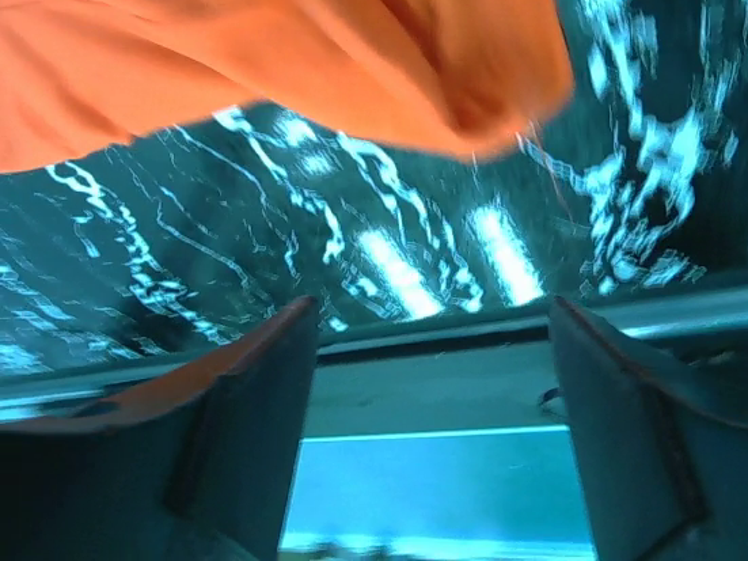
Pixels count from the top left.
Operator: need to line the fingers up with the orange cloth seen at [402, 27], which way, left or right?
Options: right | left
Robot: left
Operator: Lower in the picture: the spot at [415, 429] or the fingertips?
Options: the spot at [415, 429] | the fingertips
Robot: the spot at [415, 429]
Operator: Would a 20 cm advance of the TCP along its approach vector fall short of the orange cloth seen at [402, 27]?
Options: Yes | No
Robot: No
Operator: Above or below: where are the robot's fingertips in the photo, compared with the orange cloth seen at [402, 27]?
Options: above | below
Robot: below
